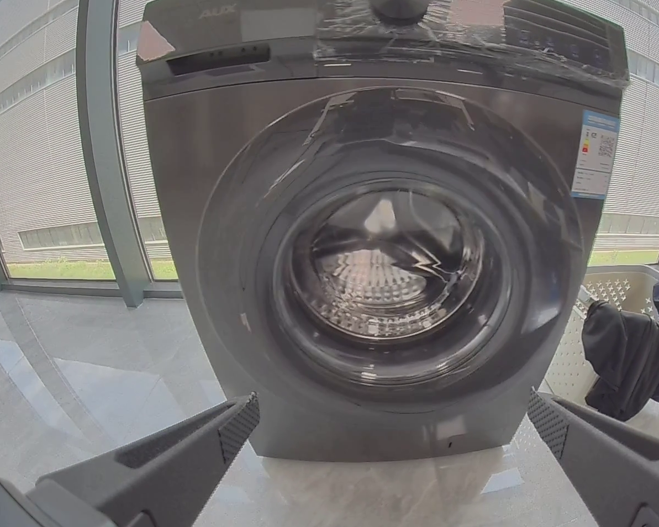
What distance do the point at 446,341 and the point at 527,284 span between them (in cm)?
15.7

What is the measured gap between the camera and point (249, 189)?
28.8cm

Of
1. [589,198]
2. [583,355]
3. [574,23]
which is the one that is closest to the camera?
[574,23]

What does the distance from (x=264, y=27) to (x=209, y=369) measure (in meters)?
0.923

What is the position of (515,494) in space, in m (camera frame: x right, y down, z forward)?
(0.370, 0.507, 0.431)

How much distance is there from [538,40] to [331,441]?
712 mm

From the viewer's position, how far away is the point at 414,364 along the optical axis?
419mm

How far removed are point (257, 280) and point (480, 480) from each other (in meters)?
0.624

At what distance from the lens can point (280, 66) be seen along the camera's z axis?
0.833ft

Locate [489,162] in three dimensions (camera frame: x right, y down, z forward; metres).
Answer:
(0.152, -0.100, 0.241)

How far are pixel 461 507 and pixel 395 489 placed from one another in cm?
14.4

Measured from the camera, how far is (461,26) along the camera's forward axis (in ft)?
0.683

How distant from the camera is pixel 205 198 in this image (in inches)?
13.05

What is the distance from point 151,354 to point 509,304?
44.11 inches

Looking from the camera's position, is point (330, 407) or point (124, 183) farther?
point (124, 183)

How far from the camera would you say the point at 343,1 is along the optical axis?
21.7 centimetres

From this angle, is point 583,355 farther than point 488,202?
Yes

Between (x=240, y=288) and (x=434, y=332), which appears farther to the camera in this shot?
(x=434, y=332)

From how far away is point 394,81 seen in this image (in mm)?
247

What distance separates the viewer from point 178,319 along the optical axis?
114.7 centimetres

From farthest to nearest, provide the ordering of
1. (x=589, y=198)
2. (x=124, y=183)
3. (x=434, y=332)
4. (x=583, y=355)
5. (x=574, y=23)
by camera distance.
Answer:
(x=124, y=183) > (x=583, y=355) > (x=434, y=332) > (x=589, y=198) > (x=574, y=23)

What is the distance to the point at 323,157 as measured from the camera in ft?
0.883

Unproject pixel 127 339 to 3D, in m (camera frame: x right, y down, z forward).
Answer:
(-0.813, 0.299, 1.038)
